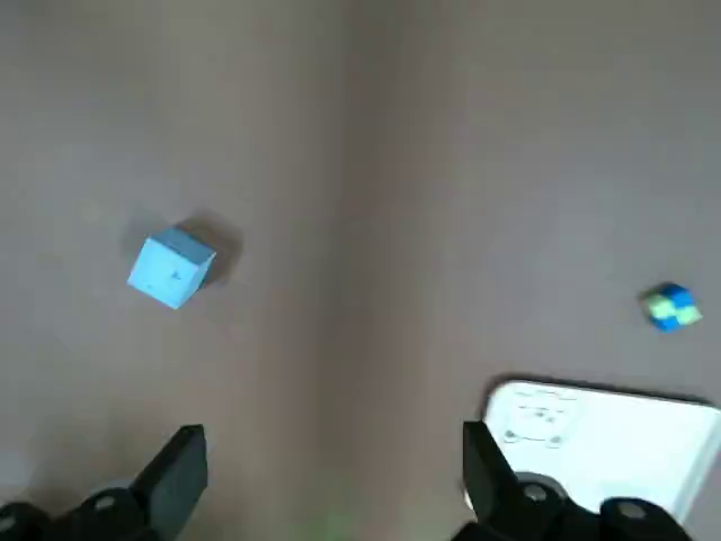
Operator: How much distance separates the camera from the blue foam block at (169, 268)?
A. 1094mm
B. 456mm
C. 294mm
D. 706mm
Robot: B.
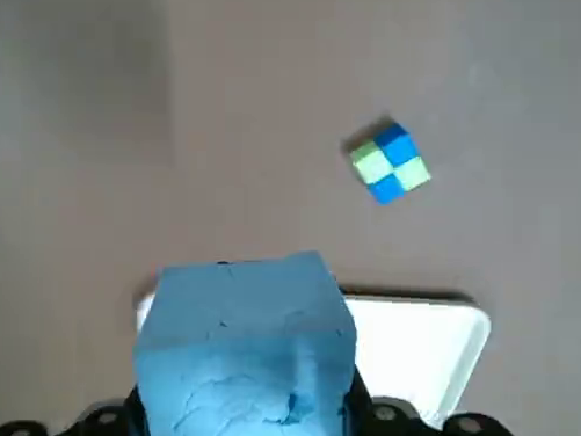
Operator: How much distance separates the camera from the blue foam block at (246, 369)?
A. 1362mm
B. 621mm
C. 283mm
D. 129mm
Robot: D.
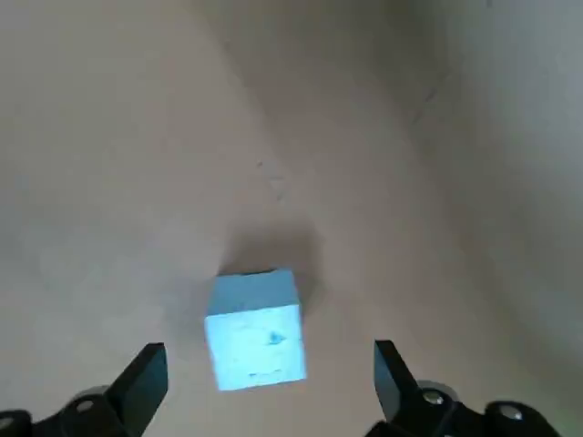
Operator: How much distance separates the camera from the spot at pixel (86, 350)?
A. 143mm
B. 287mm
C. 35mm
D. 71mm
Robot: B.
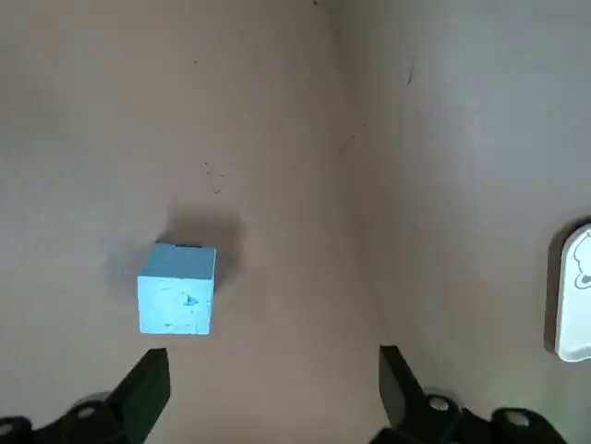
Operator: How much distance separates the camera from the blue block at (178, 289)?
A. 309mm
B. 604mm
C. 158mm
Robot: A.
